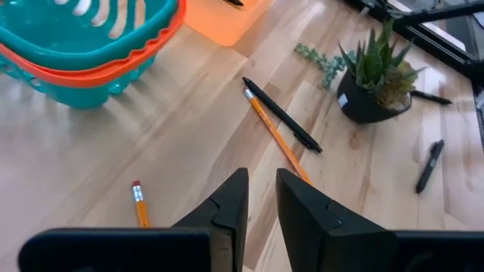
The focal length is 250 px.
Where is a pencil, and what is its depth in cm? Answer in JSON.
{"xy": [249, 94], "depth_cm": 33.7}
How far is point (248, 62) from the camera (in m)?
0.375
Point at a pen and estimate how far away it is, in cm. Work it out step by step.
Pixel: (305, 138)
Edges: (243, 79), (319, 152)
Apparent size = √((319 - 243)² + (152 - 79)²) = 105 px
True size ≈ 14.6 cm
Depth = focal length · true size / apparent size = 250 · 14.6 / 105 = 34.8 cm
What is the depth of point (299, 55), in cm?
42.6
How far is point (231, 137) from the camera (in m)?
0.297
